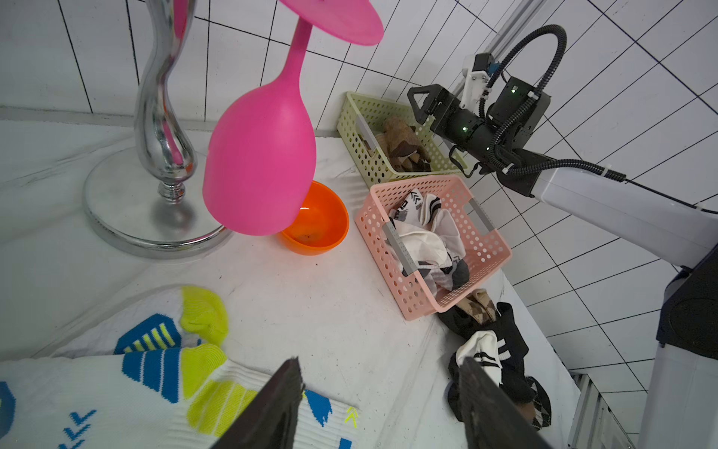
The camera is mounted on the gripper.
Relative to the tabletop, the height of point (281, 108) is 23 cm.
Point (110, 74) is 3 cm above the tabletop.
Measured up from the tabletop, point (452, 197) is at 4 cm.
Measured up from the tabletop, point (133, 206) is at 2 cm.
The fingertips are 24 cm off the tabletop.
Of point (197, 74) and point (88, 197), point (197, 74) is higher.
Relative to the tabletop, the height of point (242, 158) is 19 cm.
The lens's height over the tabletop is 33 cm.
